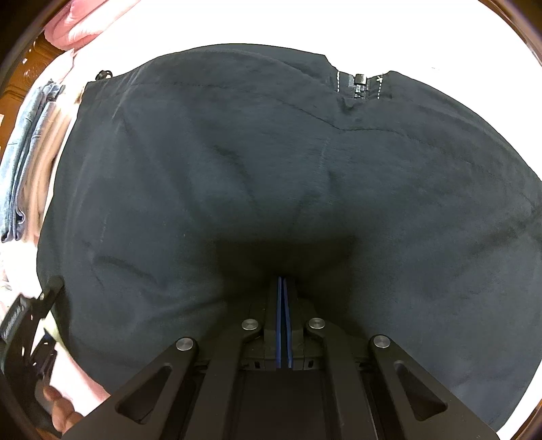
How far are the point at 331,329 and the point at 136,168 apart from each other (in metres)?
0.137

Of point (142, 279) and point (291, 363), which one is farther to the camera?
point (142, 279)

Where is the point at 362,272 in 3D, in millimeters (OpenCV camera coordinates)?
(50, 24, 105)

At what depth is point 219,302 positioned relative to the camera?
10.7cm

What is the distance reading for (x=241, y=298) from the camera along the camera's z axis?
0.109 meters

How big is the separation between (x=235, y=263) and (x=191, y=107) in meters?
0.100

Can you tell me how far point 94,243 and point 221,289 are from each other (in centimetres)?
9.8

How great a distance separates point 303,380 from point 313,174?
9.6 centimetres

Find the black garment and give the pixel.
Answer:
(236, 169)

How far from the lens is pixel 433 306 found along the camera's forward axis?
9.3 cm

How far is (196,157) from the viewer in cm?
10.9

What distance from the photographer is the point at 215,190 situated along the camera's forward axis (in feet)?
0.353

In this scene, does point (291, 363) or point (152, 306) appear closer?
point (291, 363)

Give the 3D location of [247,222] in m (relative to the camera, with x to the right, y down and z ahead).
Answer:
(-0.013, -0.003, 0.108)

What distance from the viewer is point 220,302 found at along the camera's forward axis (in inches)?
4.23

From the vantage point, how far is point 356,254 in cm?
10.7

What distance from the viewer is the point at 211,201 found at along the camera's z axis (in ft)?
0.351
